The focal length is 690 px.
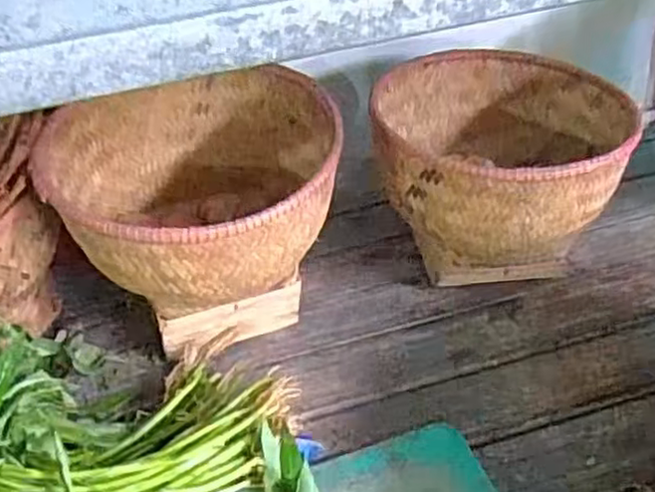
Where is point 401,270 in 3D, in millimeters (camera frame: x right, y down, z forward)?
(84, 28, 782)

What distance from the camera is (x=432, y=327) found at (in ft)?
2.317

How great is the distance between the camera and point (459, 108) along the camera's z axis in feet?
2.733

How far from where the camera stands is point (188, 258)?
1.785 feet

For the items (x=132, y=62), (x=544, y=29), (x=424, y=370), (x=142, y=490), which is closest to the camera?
(x=132, y=62)

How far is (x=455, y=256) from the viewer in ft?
2.325

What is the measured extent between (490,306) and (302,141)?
260 mm

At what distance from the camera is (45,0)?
8.86 inches

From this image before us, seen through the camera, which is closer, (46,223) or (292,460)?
(292,460)

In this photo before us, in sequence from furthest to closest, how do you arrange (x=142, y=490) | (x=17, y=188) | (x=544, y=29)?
1. (x=544, y=29)
2. (x=17, y=188)
3. (x=142, y=490)

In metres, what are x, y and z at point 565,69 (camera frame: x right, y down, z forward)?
(0.265, -0.197, 0.764)

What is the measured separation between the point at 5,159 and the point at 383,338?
0.386 metres

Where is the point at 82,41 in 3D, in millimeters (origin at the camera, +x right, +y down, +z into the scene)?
(-83, -70, 235)

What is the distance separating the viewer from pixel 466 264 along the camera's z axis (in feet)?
2.370

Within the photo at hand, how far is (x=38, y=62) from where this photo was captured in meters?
0.233

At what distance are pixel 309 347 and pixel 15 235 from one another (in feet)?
0.961

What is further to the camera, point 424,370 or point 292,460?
point 424,370

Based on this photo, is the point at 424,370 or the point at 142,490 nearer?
the point at 142,490

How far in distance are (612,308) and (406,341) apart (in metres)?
0.214

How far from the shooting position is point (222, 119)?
0.744 m

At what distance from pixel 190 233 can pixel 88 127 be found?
243mm

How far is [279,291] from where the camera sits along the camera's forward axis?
70.3 cm

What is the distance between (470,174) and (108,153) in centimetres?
37.5
